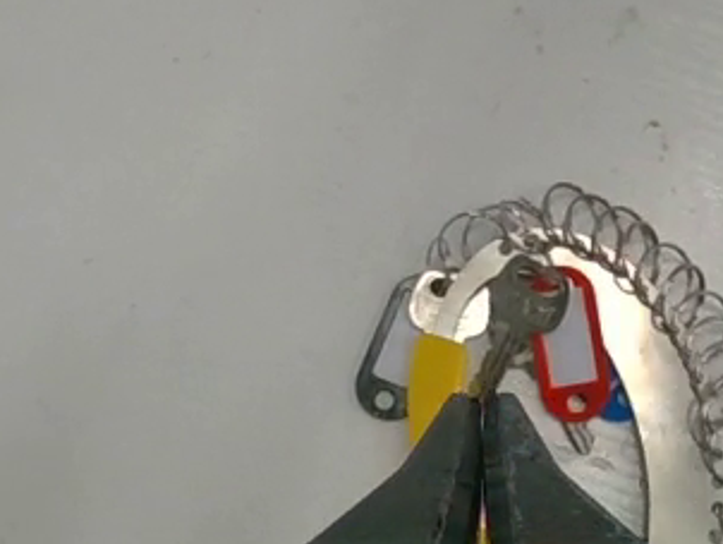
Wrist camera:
Is it more than 0.2m from the camera to the spot at 506,473?

No

Range to the spot at 58,164, in m?

0.338m

Estimate the distance between the camera and the spot at 283,180. Report lengths in m.

0.323m

For this image, determine the depth of the spot at 597,231. Report lengths in m.

0.301m

Distance of the spot at 39,389 from the lens, in m?

0.316m

The spot at 654,312 and the spot at 597,231: distance, in m?

0.033m

